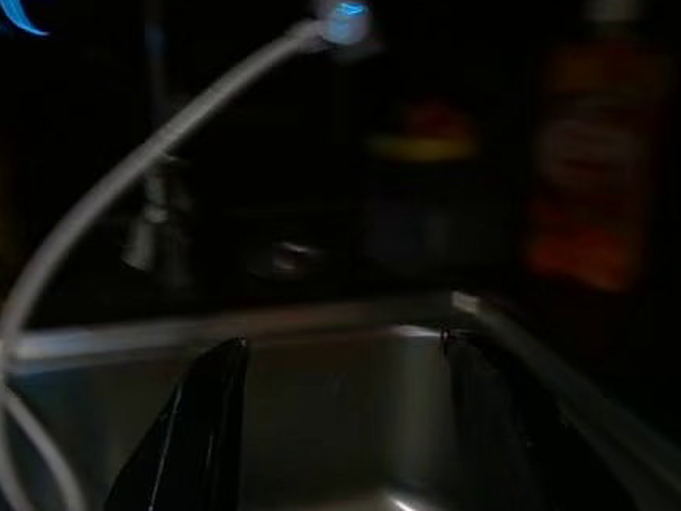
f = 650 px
* **depth at the point at (600,191) (millimetres):** 544
* **lens-to-point at (618,419) distance (millimetres):** 379
* **the point at (476,145) depth (from camera) (millimetres):** 591
* **deeper of the point at (519,331) and the point at (532,223):** point at (532,223)
* **the point at (532,223) to the point at (600,191) dist (millimetres):** 64
* **distance camera to the point at (637,204) (millimetres):** 540
